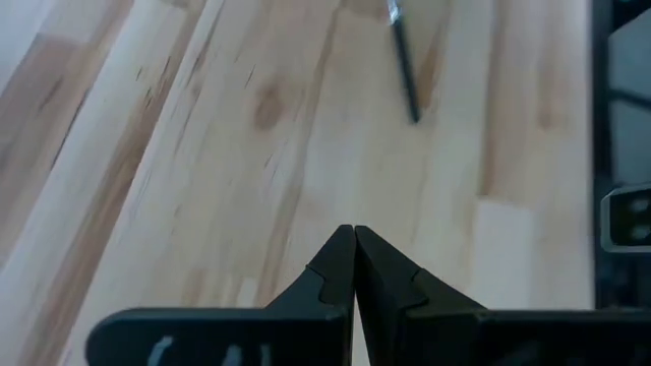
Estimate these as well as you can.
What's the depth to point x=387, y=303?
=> 2.7 inches
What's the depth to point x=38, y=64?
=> 8.0 inches
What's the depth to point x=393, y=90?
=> 9.6 inches
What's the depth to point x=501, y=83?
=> 10.4 inches
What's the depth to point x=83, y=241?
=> 7.2 inches
